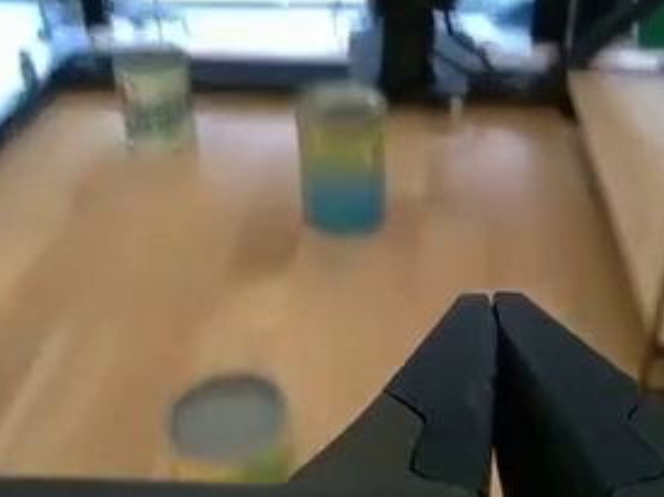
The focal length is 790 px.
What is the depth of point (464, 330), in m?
0.091
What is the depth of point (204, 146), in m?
0.735
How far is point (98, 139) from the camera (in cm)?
73.8
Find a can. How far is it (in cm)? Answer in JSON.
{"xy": [229, 425], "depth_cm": 40.2}
